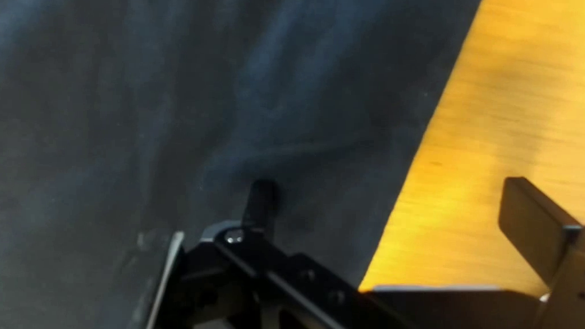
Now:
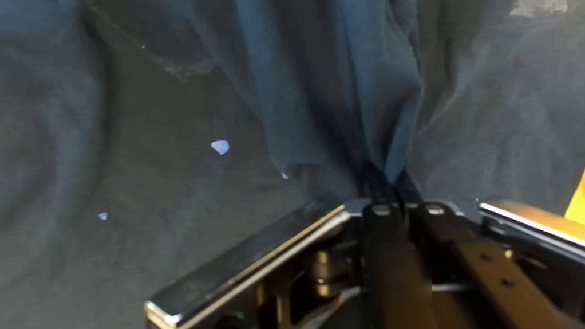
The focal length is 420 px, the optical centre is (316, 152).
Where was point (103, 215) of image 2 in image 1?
out of view
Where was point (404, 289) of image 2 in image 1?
on the gripper
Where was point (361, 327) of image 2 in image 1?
on the gripper
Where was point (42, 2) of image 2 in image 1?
out of view
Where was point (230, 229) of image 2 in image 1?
out of view
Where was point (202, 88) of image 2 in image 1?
out of view
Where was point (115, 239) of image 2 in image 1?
out of view
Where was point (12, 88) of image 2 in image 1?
out of view
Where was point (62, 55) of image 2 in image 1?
out of view
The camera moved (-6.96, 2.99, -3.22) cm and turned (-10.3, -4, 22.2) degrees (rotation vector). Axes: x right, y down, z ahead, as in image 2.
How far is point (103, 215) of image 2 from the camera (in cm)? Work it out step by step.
In image 1: out of view, so can't triangulate
Depth by eye ≈ 19.2 cm
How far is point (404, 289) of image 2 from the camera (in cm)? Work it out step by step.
In image 1: it moves with the camera, so can't triangulate
Depth by eye ≈ 8.4 cm
